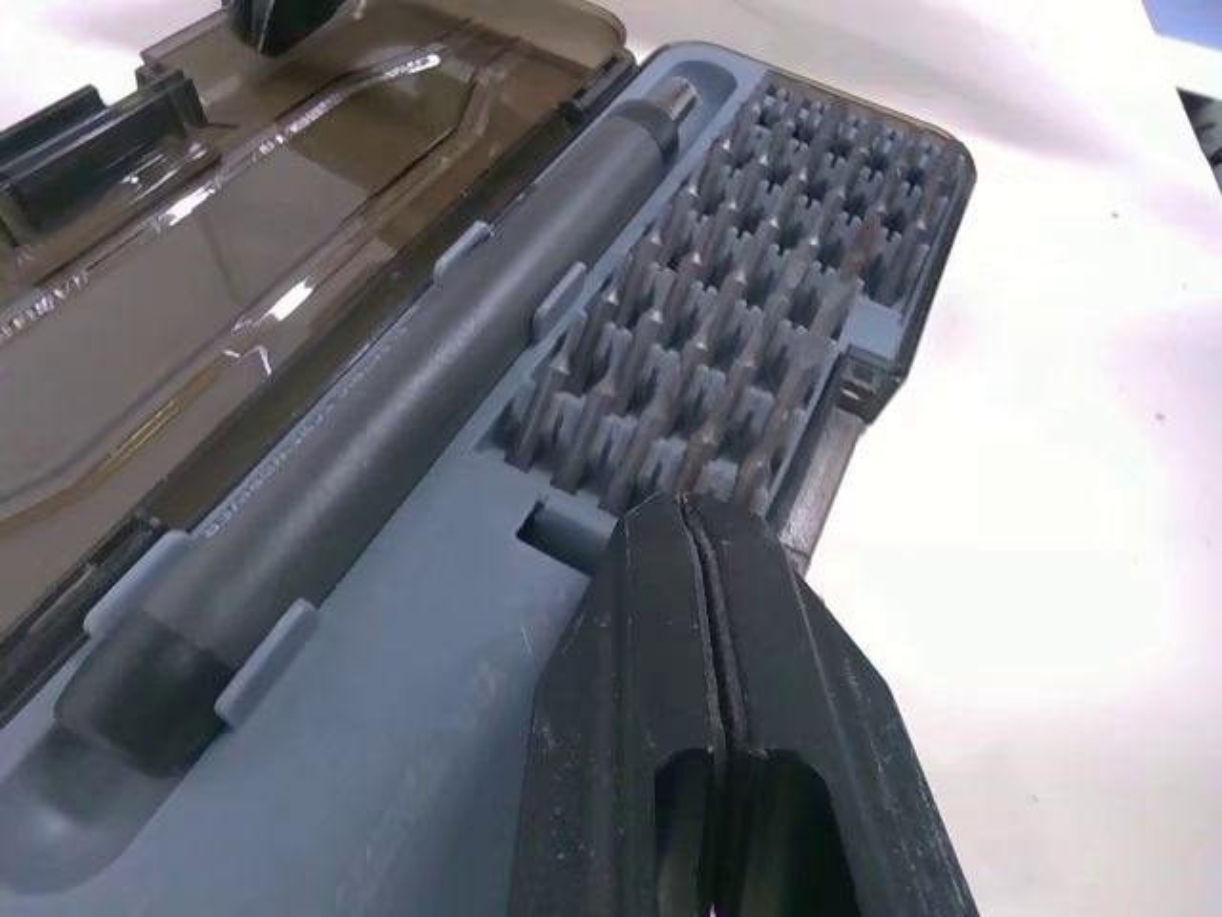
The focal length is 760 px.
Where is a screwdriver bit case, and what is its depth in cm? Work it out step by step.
Position in the image: (718, 358)
Edges: (41, 458), (846, 458)
Apparent size = 846 − 41 = 805 px
Real size ≈ 12.1 cm
Depth = focal length × real size ÷ apparent size = 760 × 12.1 ÷ 805 = 11.4 cm
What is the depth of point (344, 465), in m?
0.096
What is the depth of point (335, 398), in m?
0.102
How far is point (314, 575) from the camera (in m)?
0.092
